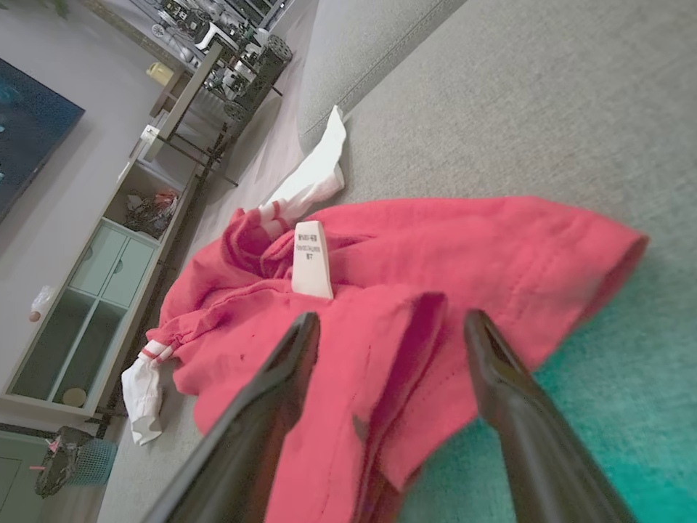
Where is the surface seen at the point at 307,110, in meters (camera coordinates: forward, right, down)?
(0.551, -0.058, -0.220)

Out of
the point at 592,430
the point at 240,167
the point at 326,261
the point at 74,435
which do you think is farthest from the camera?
the point at 240,167

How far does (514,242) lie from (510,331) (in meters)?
0.026

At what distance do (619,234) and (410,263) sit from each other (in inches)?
2.42

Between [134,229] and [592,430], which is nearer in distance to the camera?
[592,430]

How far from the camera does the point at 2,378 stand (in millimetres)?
1845

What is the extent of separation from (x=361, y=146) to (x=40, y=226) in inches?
105.89

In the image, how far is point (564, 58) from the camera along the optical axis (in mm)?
136

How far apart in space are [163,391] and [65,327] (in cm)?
221.4

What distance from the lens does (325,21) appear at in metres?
0.650

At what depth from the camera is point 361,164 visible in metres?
0.225

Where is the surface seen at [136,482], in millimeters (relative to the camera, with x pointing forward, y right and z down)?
(293, -175, 182)

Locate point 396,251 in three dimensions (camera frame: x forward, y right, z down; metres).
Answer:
(0.128, 0.017, -0.003)

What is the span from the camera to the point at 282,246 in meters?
0.203

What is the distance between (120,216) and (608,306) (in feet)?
9.236

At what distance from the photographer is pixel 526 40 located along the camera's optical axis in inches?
6.30

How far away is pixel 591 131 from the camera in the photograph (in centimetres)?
11.4

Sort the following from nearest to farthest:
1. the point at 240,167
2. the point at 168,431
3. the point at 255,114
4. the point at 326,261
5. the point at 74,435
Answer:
the point at 326,261, the point at 168,431, the point at 74,435, the point at 240,167, the point at 255,114

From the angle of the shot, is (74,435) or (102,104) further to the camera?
(102,104)

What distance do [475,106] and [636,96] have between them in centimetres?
6.9

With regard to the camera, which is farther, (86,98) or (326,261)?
(86,98)

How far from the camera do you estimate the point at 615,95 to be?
113 millimetres

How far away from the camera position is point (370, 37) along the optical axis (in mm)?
457
